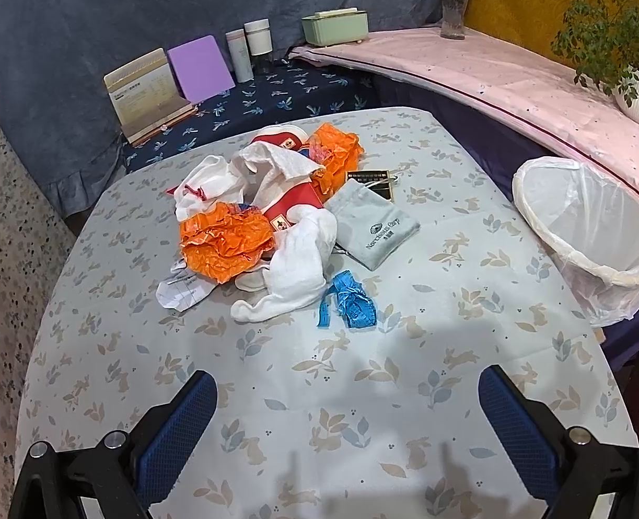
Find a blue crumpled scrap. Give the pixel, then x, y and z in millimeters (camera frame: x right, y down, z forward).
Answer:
[352,300], at (28, 35, 274)

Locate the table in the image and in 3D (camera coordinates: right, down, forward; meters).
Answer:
(344, 407), at (0.018, 0.111, 0.224)

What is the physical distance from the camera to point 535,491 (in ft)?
0.175

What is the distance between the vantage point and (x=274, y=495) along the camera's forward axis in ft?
0.607

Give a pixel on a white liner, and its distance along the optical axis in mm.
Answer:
(600,229), 381 mm

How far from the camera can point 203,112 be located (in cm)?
79.3

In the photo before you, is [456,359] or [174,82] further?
[174,82]

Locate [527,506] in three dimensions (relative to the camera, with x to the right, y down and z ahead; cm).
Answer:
(14.4, 17.5, 14.1)

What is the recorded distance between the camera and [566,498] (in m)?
0.037

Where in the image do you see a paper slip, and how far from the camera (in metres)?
[179, 292], 0.306 metres

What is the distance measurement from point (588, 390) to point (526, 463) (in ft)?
0.692

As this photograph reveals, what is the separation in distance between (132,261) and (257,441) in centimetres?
29.7

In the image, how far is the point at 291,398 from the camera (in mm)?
236

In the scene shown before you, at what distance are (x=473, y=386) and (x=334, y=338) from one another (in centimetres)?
12.1

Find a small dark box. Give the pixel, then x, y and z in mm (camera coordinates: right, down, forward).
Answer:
[375,182], at (64, -88, 358)

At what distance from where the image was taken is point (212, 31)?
827mm

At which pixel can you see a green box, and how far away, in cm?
(336, 28), 82.5 cm

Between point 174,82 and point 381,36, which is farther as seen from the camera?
point 381,36

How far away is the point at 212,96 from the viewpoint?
884 mm

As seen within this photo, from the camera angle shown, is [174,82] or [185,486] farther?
[174,82]

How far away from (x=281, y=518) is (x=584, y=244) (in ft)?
1.924

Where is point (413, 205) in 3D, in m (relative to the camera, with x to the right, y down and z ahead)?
(0.107, -0.063, 0.355)

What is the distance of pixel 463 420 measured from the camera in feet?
0.650
